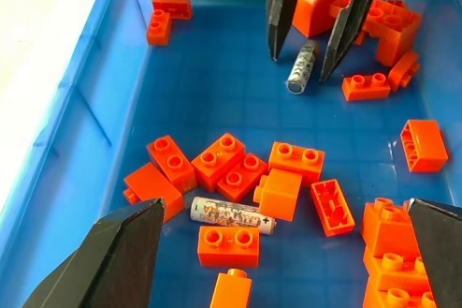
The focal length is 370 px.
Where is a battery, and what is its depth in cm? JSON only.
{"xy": [212, 211], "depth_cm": 19.3}
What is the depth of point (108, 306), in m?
0.07
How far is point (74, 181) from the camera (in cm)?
17.7
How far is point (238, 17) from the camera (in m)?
0.29
